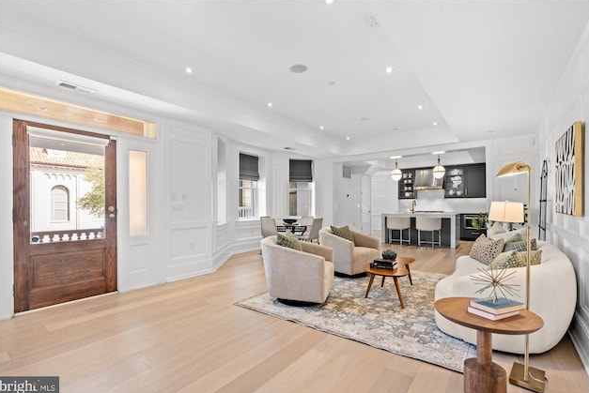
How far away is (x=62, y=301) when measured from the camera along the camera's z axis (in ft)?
12.7

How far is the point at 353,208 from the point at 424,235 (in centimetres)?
276

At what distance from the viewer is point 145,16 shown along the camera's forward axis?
9.54 feet

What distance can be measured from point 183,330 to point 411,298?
274 centimetres

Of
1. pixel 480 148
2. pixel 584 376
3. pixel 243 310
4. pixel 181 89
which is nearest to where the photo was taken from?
pixel 584 376

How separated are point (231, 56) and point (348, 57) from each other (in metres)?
1.43

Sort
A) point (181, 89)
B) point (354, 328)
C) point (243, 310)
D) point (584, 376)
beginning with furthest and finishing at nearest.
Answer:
point (181, 89)
point (243, 310)
point (354, 328)
point (584, 376)

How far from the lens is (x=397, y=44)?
2.79 metres

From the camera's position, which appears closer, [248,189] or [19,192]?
[19,192]

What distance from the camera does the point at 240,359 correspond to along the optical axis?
2.44m

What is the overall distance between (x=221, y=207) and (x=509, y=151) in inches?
259

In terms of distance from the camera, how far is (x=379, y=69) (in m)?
4.10

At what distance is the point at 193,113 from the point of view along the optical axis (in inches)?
184

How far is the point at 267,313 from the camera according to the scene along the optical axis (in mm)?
3414

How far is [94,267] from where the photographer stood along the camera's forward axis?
421cm

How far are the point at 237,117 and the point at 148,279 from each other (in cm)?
305

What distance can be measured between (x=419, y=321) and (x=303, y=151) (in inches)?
230

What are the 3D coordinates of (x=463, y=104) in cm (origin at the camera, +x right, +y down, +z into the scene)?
(249, -136, 446)

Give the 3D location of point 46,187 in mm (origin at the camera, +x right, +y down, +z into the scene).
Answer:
(-3119, -118, 3815)

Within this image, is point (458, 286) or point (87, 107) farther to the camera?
point (87, 107)

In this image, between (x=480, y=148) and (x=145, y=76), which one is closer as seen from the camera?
(x=145, y=76)

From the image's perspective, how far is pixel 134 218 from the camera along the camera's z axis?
4.65m

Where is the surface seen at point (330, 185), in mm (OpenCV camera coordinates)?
(1107, -347, 9358)
